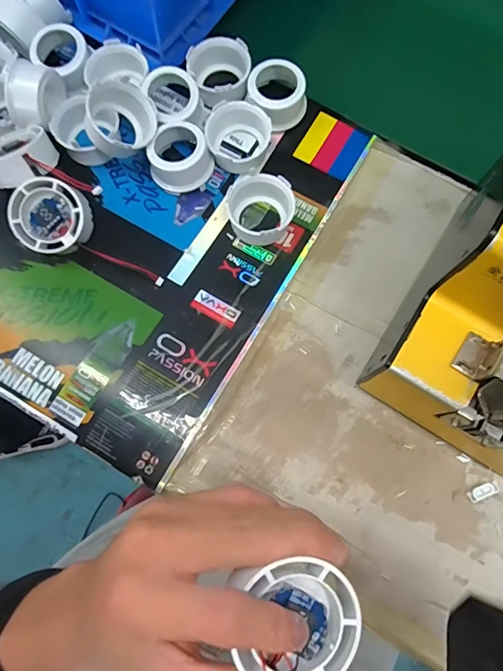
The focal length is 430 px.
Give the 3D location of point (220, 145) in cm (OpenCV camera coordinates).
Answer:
(-2.7, -16.7, 38.0)

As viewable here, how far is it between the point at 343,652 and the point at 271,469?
13.8cm

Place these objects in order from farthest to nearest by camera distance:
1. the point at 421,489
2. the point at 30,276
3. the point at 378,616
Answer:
the point at 30,276, the point at 421,489, the point at 378,616

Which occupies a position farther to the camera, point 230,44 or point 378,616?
point 230,44

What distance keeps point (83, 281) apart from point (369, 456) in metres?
0.26

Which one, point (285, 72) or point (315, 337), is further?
point (285, 72)

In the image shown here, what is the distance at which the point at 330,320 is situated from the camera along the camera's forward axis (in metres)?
0.34

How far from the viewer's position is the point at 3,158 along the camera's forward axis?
1.068 ft

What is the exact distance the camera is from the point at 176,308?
1.106 feet

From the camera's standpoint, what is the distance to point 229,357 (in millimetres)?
328

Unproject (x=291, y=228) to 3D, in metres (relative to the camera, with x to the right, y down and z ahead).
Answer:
(0.034, -0.090, 0.361)

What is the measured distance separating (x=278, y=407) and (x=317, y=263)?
0.12 metres

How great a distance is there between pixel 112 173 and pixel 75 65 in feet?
0.31

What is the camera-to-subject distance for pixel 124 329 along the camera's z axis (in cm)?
32.7

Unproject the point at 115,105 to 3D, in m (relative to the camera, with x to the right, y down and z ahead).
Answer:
(-0.110, -0.186, 0.348)

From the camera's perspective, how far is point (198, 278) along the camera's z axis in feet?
1.14

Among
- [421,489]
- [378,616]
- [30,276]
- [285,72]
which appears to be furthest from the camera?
[285,72]

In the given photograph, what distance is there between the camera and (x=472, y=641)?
0.634ft

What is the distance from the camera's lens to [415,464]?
31.2 cm

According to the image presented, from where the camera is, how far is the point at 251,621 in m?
0.15

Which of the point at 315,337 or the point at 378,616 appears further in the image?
the point at 315,337

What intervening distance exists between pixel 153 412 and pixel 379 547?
181 millimetres

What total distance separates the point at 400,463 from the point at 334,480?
0.166 feet
